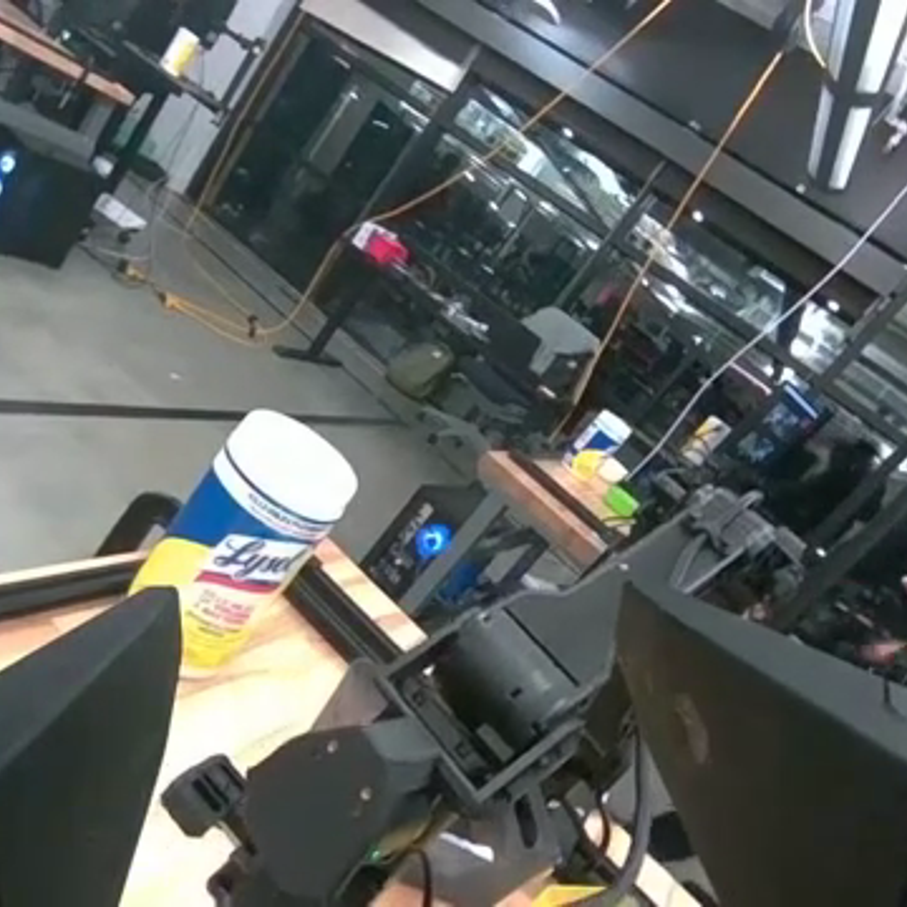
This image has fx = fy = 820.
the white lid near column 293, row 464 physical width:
4.0 inches
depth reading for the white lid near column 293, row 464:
24.8 inches
